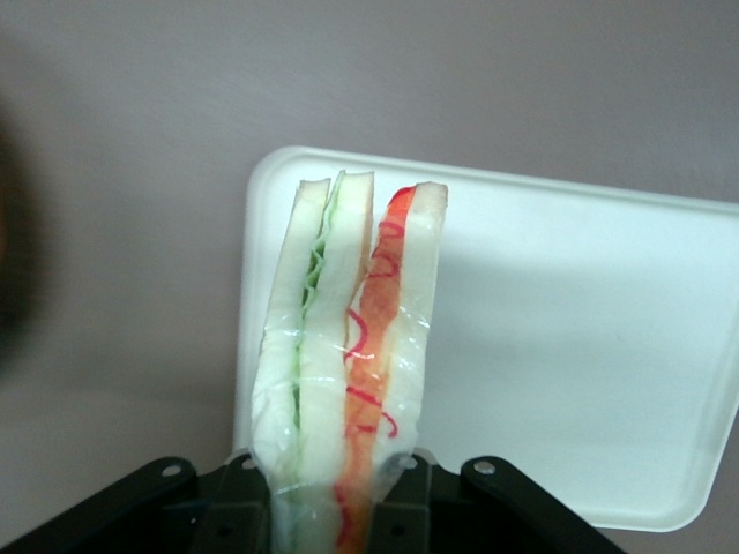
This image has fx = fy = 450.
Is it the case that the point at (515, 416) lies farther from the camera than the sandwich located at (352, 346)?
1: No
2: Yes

2

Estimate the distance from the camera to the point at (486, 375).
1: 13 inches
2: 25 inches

1

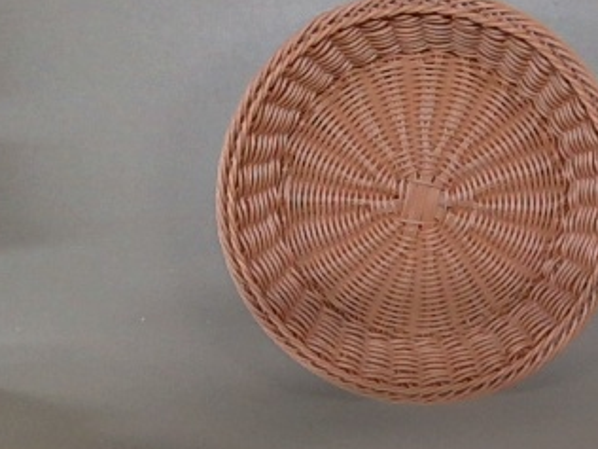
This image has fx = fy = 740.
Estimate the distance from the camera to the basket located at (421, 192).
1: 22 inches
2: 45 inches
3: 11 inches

1

